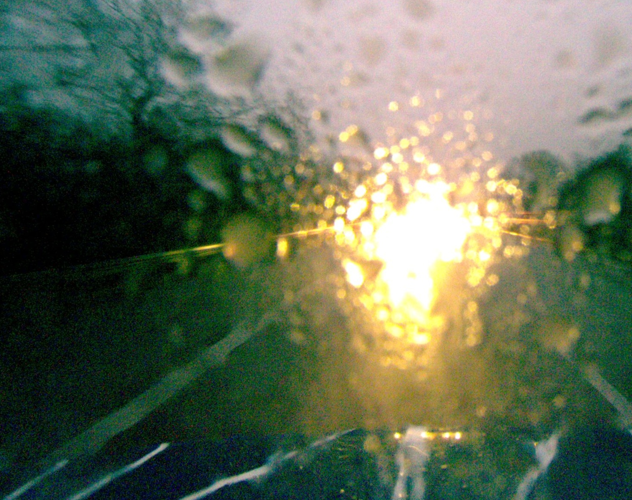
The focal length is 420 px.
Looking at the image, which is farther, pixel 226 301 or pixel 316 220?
pixel 316 220

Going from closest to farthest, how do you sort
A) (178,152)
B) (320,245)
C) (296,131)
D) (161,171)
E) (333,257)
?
1. (333,257)
2. (320,245)
3. (178,152)
4. (161,171)
5. (296,131)

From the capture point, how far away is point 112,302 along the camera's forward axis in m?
10.1

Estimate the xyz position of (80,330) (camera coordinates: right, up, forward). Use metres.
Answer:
(-3.55, -1.23, 7.95)

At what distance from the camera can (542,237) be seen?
19724 millimetres

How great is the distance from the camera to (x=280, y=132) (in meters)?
73.3

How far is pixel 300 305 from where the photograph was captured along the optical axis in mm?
8458

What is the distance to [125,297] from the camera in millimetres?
10580

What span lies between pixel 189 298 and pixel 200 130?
34.3m

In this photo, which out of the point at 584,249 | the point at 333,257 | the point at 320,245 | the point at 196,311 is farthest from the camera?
the point at 320,245

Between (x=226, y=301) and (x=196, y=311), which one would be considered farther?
(x=226, y=301)

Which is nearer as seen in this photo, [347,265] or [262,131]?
[347,265]

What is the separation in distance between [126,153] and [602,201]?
69.8 m

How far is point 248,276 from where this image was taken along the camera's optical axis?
13.1 m

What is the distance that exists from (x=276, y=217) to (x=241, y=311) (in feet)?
80.8

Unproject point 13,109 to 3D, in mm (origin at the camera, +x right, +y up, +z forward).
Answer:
(-14578, 7160, 25022)

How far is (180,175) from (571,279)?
52.6m

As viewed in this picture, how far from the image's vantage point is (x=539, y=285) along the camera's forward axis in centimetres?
837

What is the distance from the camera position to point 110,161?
42.2m

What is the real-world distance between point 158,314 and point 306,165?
67144 millimetres

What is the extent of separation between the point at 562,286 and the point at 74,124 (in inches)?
1090

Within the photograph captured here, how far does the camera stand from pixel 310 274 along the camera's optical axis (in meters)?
12.6

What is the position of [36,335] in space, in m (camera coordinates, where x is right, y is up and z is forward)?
(-4.11, -1.25, 7.89)
